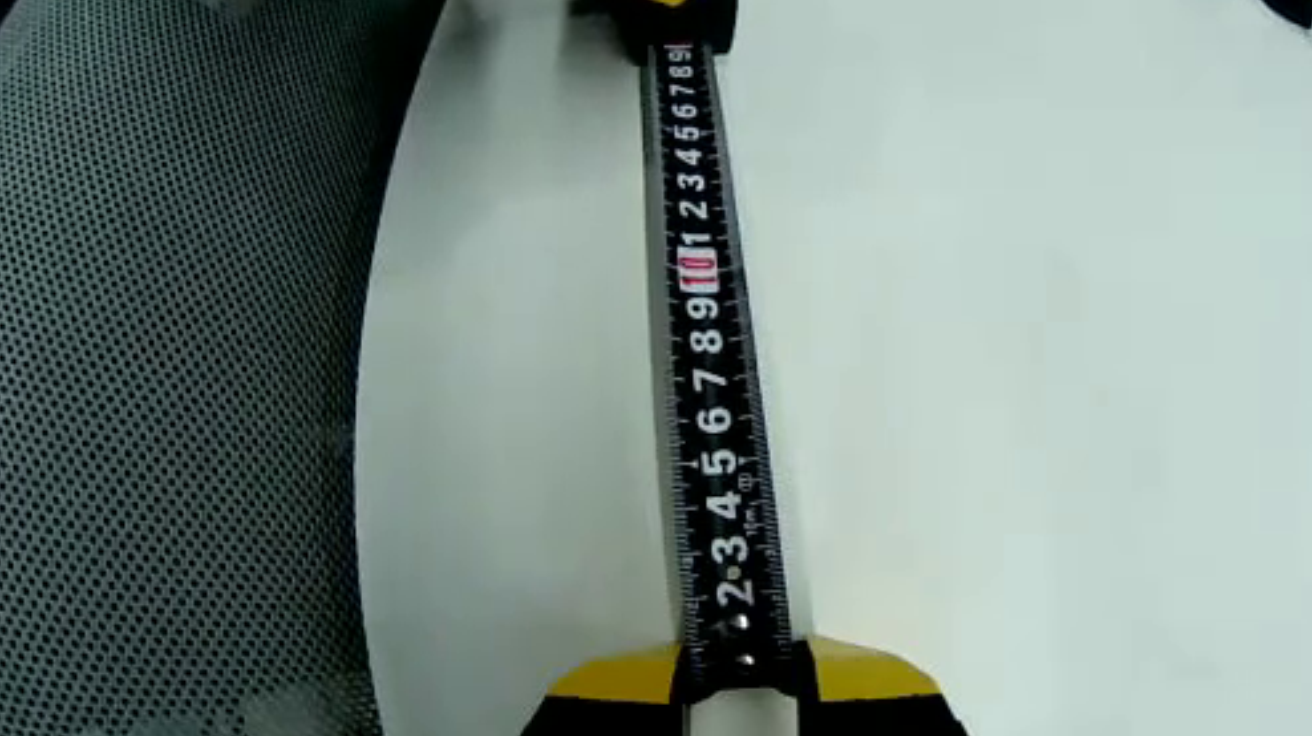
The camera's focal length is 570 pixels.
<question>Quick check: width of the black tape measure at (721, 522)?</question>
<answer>23 millimeters or so.</answer>
